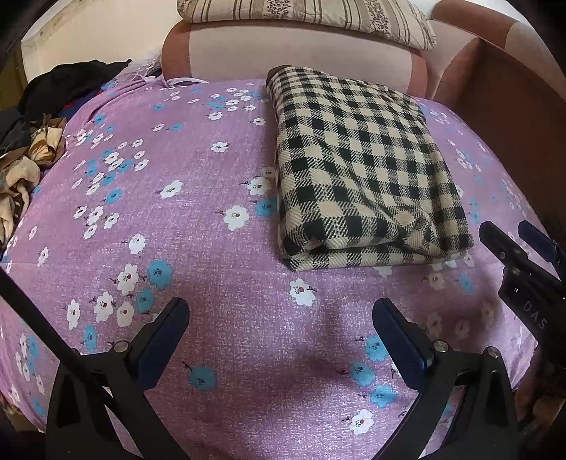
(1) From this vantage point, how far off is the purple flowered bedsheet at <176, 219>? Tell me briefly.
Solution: About 18.0 cm from the camera.
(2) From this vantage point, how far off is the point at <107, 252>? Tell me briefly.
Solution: About 15.5 cm from the camera.
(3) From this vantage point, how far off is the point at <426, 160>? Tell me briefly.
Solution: About 19.2 cm from the camera.
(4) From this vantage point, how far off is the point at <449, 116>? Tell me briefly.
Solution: About 42.9 cm from the camera.
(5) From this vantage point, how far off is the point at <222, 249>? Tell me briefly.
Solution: About 16.6 cm from the camera.
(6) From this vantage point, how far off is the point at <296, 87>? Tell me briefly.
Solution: About 21.5 cm from the camera.
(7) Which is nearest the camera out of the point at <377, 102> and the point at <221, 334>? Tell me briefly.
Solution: Closer: the point at <221, 334>
